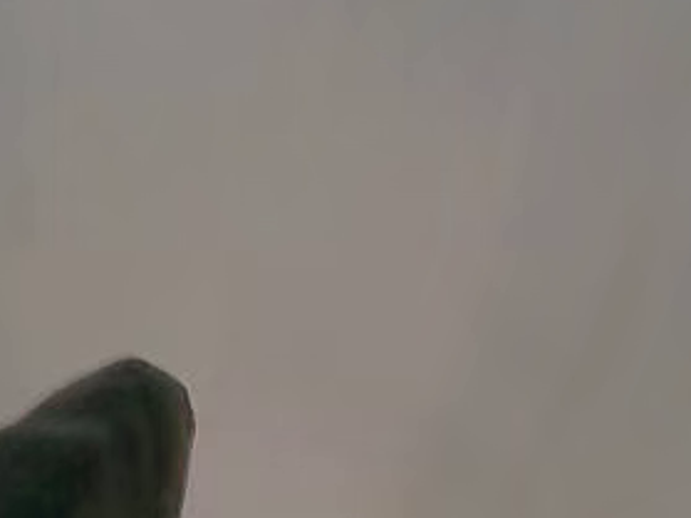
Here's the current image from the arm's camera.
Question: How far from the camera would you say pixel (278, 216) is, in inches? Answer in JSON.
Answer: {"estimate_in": 10.5}

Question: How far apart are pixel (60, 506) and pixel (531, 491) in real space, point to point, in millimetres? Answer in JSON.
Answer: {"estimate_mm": 214}

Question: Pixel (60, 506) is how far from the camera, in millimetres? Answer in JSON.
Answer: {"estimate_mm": 67}

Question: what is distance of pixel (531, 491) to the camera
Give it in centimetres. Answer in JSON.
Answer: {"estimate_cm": 26.4}

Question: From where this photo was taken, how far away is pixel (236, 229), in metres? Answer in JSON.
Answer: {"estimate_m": 0.278}

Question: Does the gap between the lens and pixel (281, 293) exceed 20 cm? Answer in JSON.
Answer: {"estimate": true}

